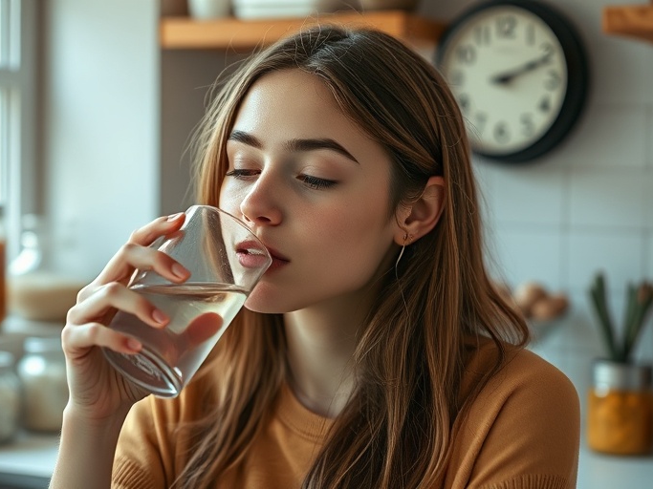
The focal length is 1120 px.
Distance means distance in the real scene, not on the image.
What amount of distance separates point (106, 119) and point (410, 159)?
54.1 inches

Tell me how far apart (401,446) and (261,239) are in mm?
305

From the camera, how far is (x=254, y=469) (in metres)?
1.37

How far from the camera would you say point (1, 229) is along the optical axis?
7.39 feet

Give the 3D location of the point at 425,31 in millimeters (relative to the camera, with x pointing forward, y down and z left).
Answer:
(2387, -455, -212)

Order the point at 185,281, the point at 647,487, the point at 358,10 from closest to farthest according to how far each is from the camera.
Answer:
the point at 185,281
the point at 647,487
the point at 358,10

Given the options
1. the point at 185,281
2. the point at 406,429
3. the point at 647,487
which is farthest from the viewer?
the point at 647,487

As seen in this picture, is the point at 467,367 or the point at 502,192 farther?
the point at 502,192

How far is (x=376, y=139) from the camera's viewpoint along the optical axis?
1.26 m

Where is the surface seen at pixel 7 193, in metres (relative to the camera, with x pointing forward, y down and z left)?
(2.57, -0.12, 0.74)

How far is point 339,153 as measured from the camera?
1231 millimetres

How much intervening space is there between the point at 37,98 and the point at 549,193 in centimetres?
119

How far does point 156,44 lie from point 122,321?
1.54 m

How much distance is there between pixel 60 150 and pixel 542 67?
111 cm

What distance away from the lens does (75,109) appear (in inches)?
101

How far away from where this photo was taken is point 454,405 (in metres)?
1.30

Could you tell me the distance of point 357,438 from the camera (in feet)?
4.30

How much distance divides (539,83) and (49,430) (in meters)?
1.24

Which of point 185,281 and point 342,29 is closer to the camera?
point 185,281

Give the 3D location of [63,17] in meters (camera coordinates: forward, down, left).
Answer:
(2.55, -0.52, 0.60)

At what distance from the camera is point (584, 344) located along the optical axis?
2.44 metres

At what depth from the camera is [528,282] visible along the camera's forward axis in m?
2.43
